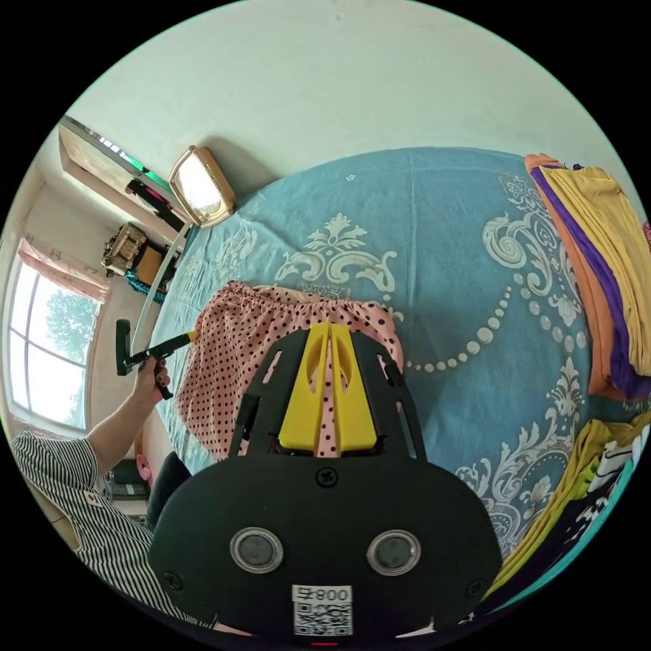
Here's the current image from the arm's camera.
Figure out whether the spot at pixel (220,331) or the spot at pixel (428,270) is nearer the camera.
=> the spot at pixel (428,270)
What depth would a depth sensor at the camera report for the spot at pixel (471,386)?
=> ~0.20 metres
depth from camera for the spot at pixel (225,445)
=> ~0.32 metres
How far are the spot at pixel (310,230) and the spot at pixel (220,429) from each other?
=> ~0.52 metres
For this image, is the spot at pixel (272,205) less than 1 metre away from the camera? (yes/no)
=> yes
In terms of distance from the camera, by what margin does the spot at pixel (310,230) exceed the spot at pixel (220,429)?
=> ~0.09 metres
